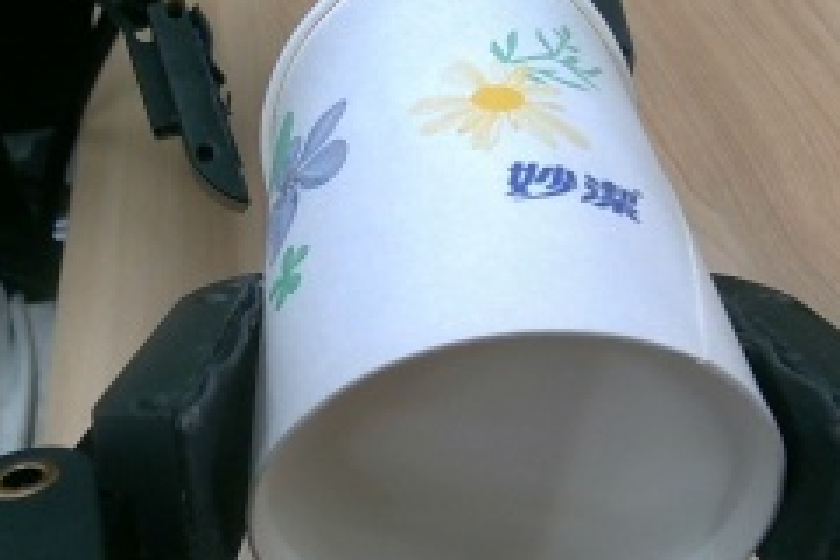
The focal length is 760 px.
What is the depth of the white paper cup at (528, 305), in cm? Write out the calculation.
Physical size ≈ 4.6 cm
Opposite edges: (269, 299), (724, 311)
Size in pixels = √((724 − 269)² + (311 − 299)²) = 455 px
Depth = focal length × physical size / size in pixels = 760 × 4.6 / 455 = 7.7 cm
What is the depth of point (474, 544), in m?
0.079
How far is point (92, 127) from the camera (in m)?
0.384
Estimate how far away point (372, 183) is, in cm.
7.8
